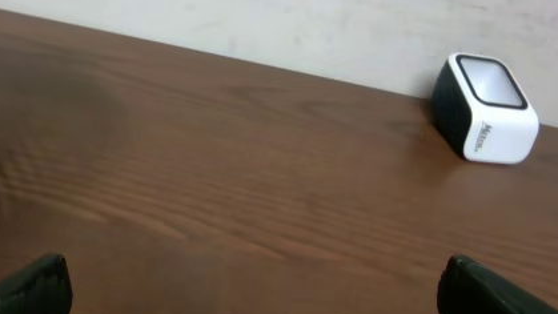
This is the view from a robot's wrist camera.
**Question:** From where this photo was taken, how far away is the spot at pixel 361,244?
**Answer:** about 36.3cm

**Question:** what is distance of the spot at pixel 418,158 to the camera
**Answer:** about 49.4cm

**Question:** Estimate depth: the spot at pixel 546,95.
**Answer:** about 62.9cm

